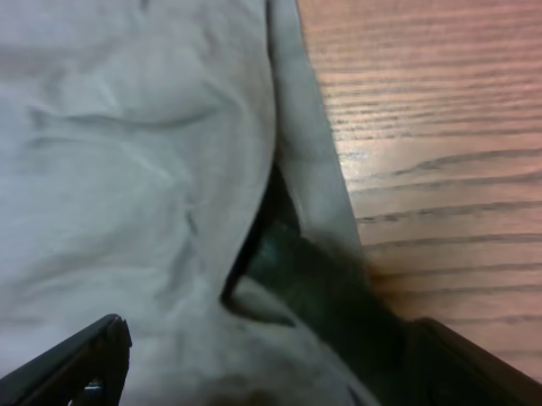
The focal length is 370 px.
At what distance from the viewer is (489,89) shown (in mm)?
142

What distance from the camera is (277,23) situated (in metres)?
0.160

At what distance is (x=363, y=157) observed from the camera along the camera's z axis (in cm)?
14.9

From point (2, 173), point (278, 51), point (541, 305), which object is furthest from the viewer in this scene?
point (2, 173)

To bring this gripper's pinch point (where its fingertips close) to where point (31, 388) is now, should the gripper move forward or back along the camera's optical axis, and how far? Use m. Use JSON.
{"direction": "back", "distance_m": 0.037}

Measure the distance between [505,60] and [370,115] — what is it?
0.179ft

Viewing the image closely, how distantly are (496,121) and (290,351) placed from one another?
12.1 centimetres

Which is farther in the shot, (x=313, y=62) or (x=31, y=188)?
(x=31, y=188)

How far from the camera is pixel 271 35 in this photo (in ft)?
0.526

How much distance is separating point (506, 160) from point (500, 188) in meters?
0.011

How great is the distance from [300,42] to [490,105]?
8.0 cm

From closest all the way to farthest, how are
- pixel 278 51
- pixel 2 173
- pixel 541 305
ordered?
1. pixel 541 305
2. pixel 278 51
3. pixel 2 173

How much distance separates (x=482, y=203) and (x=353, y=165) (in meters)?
0.050

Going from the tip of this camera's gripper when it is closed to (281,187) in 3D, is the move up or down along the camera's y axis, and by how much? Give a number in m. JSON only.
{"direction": "up", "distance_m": 0.041}

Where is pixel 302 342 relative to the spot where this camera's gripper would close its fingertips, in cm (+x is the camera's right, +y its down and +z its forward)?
(1.4, 2.1, 5.0)

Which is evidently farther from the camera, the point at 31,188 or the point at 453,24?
the point at 31,188

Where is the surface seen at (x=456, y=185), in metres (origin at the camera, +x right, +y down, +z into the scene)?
(0.072, -0.007, 0.142)

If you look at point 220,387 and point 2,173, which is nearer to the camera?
point 220,387

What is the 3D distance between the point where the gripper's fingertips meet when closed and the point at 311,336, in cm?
5.2

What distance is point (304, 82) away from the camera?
0.156 meters

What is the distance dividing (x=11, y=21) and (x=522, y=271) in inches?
10.33

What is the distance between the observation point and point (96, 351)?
7.8 centimetres

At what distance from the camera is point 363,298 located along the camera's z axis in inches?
5.35

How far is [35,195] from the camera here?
0.177 metres

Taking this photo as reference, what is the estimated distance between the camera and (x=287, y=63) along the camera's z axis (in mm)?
158

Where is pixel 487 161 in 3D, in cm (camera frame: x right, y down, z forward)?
(8.3, -1.6, 14.1)

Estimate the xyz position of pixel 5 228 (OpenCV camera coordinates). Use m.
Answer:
(-0.132, 0.013, 0.179)
